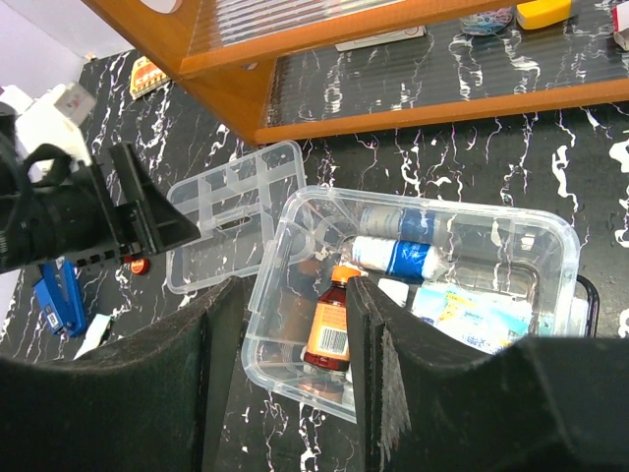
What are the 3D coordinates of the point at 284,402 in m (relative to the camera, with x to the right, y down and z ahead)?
(-0.033, 0.173, 0.409)

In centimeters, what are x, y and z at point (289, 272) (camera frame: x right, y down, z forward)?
(-2.3, 2.9, 34.3)

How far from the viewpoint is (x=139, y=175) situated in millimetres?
331

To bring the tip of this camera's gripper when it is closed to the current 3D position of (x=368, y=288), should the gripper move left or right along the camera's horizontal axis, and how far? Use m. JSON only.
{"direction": "right", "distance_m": 0.025}

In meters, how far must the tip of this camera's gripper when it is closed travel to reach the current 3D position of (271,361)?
0.200

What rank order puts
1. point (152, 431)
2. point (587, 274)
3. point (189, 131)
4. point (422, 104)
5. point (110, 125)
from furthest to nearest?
point (110, 125) → point (189, 131) → point (422, 104) → point (587, 274) → point (152, 431)

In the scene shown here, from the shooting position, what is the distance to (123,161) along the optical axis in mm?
322

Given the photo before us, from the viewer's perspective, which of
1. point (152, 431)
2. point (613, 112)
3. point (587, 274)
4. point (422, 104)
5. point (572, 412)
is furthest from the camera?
point (422, 104)

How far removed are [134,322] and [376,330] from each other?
1.696ft

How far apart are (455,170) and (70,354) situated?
1.905ft

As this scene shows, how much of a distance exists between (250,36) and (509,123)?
10.66 inches

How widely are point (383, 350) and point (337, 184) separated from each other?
1.259ft

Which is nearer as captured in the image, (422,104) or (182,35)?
(182,35)

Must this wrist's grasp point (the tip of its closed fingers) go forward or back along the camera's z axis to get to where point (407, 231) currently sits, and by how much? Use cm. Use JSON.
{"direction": "forward", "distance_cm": 19.5}

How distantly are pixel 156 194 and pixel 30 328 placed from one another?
44.6cm

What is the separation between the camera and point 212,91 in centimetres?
42.2

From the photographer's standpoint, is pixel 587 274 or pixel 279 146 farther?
pixel 279 146

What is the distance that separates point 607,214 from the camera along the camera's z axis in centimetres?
33.6

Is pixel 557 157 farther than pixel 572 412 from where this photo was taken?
Yes

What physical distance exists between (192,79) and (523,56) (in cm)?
34.8

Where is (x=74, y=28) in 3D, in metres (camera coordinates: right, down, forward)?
(-0.449, -0.393, 0.711)

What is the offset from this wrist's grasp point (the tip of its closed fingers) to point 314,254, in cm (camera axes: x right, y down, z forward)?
(0.7, -0.3, 23.0)

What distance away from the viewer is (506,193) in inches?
14.77

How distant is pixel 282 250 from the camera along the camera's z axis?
32.6 centimetres

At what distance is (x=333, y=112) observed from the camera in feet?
1.595

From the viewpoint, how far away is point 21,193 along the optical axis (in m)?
0.257

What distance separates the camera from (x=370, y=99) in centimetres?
47.0
